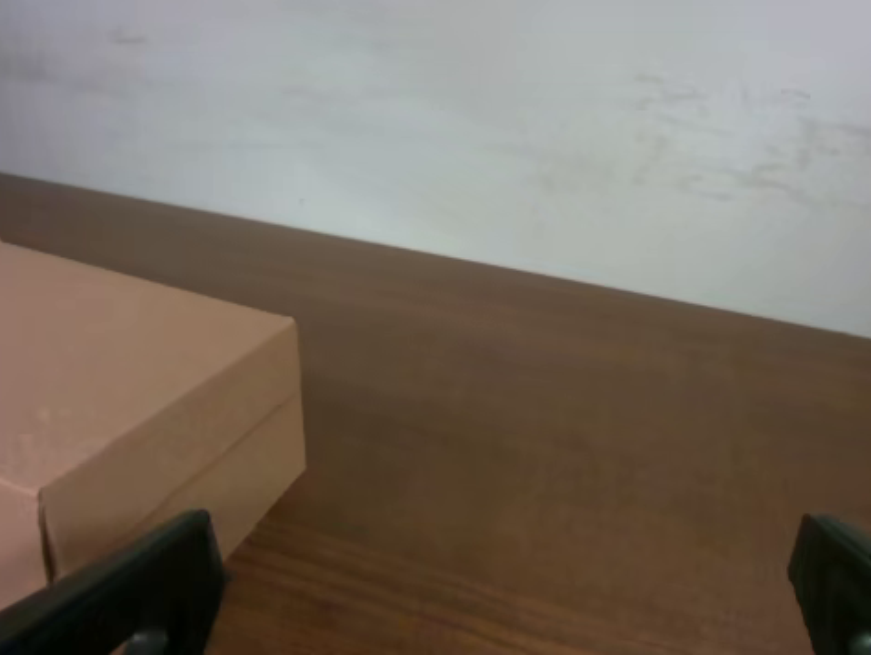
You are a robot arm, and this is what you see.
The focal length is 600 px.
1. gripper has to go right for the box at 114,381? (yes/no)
no
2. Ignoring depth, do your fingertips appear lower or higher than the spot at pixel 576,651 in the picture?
higher
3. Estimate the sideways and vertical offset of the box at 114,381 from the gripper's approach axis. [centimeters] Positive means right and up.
(-15.6, -4.6)
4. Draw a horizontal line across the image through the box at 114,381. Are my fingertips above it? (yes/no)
no
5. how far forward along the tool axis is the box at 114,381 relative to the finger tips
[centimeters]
12.8
